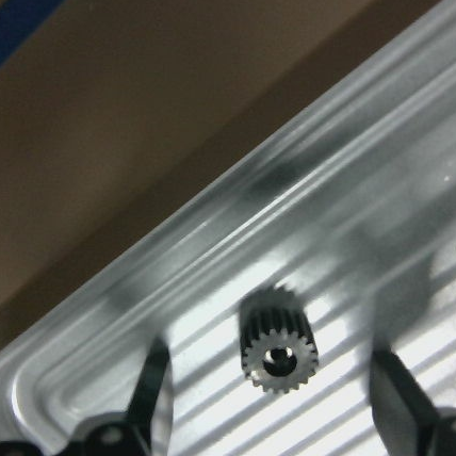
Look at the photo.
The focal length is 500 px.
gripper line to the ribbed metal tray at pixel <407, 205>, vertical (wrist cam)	58mm up
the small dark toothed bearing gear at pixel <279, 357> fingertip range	23mm
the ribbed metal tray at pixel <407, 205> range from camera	138mm
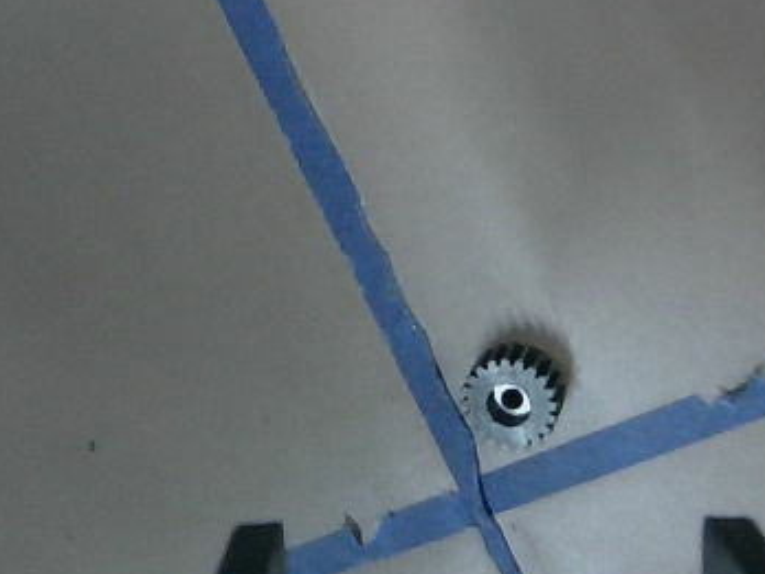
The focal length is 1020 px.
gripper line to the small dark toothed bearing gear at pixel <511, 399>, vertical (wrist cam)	4mm up
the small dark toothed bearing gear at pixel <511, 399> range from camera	234mm
